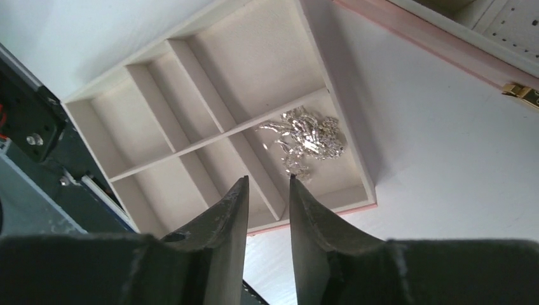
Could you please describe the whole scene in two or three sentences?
A pale, divided tray lies on a white surface, with a pile of shiny, silvery chain-like items in one of its compartments. Part of another pale box with a gold-coloured clasp is visible at the upper right, and some dark equipment is at the left. Two dark gripper fingers reach in from the bottom of the view.
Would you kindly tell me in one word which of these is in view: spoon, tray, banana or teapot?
Tray
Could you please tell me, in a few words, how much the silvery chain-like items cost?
Can't tell from the photo.
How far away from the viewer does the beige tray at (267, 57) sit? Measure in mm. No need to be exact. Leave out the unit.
201
